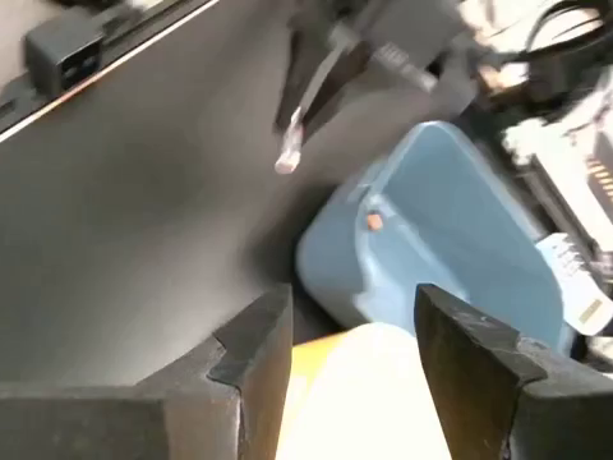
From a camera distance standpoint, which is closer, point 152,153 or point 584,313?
point 152,153

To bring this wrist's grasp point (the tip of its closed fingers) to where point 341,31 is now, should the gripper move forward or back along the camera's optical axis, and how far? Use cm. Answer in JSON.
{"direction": "forward", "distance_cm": 14.5}

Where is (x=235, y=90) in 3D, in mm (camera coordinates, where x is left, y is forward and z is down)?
(71, 415, -140)

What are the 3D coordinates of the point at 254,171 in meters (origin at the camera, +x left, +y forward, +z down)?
(0.051, 0.406, -0.057)

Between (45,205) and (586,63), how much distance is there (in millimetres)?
615

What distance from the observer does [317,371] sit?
0.27 meters

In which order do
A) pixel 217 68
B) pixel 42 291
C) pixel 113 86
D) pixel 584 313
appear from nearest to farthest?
pixel 42 291 → pixel 113 86 → pixel 217 68 → pixel 584 313

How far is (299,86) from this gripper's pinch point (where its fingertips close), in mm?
219

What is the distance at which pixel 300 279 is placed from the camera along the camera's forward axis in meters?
0.40

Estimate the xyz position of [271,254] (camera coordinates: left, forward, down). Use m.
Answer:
(0.033, 0.394, 0.024)

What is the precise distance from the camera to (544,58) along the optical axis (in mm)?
538

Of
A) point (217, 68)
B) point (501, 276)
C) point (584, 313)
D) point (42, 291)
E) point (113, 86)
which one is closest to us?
point (42, 291)

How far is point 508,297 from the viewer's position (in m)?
0.47

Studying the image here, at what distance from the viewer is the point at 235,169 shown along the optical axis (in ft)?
1.30

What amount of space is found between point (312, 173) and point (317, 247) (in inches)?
4.51

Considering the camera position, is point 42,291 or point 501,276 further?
point 501,276

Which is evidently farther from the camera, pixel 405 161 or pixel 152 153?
pixel 405 161

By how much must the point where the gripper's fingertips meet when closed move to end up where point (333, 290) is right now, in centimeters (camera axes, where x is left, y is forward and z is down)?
(-1.2, 23.4, 3.1)

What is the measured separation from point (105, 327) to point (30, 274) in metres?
0.06

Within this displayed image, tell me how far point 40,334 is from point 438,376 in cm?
28.9

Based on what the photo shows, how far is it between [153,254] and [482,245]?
1.128ft

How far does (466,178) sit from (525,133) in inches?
12.97

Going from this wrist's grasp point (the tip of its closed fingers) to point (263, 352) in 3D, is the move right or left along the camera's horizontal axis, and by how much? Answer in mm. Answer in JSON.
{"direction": "left", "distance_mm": 19}

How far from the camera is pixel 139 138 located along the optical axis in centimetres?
35.1

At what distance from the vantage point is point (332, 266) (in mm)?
338

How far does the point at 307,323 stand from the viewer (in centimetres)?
39.8

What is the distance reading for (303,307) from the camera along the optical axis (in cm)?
39.9
